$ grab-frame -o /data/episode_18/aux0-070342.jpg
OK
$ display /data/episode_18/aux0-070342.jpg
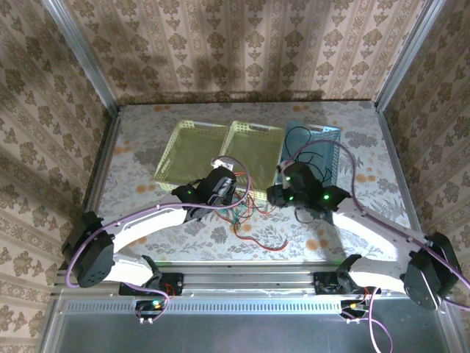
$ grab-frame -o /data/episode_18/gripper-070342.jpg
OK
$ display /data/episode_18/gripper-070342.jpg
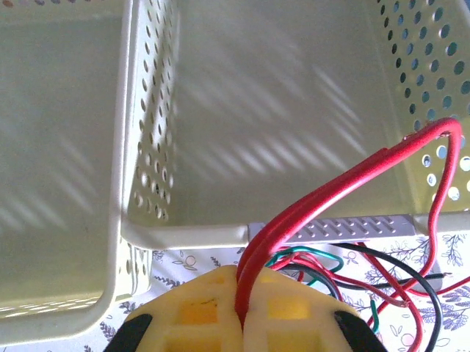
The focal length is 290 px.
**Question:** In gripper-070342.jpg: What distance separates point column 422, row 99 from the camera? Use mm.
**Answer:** about 212mm

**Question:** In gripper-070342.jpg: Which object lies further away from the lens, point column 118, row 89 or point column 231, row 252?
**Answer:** point column 231, row 252

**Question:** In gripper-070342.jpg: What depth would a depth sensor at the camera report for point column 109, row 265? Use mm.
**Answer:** about 129mm

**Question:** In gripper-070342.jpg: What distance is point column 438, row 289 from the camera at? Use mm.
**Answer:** about 203mm

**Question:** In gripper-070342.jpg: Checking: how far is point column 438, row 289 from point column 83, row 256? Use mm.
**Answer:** about 260mm

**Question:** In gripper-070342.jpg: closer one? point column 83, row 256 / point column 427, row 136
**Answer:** point column 427, row 136

